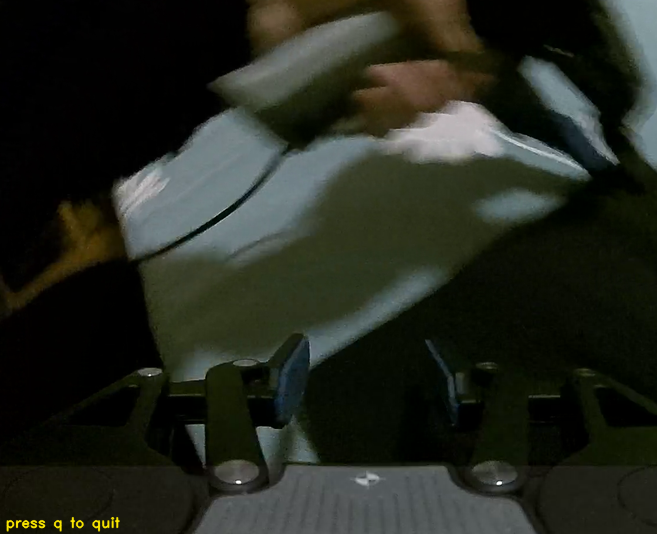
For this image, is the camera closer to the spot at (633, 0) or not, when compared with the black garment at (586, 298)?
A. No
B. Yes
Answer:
A
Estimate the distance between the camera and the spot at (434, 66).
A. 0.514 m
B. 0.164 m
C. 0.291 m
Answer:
B
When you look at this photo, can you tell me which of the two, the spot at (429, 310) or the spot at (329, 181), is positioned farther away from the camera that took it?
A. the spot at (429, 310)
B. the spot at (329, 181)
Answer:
B
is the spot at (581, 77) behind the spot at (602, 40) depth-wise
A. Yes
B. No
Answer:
A
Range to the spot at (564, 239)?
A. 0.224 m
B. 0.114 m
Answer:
A
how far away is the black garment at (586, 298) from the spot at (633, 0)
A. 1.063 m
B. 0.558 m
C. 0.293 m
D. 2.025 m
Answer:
B
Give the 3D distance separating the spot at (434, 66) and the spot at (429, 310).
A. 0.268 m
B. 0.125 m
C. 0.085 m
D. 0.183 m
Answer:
B
